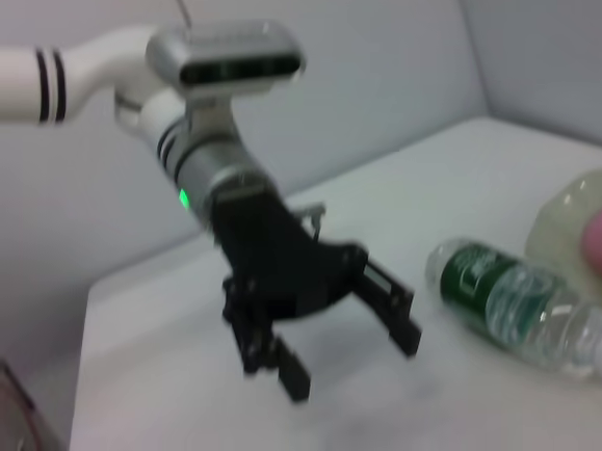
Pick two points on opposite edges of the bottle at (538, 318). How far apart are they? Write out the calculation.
Actual size ≈ 5.8 cm
Endpoints: (517, 354), (562, 278)
Size in the image = √((562 - 517)² + (354 - 278)²) = 88 px
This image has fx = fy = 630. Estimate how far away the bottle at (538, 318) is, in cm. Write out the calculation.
Depth = focal length · actual size / size in the image = 630 · 5.8 / 88 = 41.5 cm
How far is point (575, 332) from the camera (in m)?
0.379
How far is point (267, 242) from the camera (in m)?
0.381
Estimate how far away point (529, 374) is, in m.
0.416
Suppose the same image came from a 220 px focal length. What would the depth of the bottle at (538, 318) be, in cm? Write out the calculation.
Depth = focal length · actual size / size in the image = 220 · 5.8 / 88 = 14.5 cm
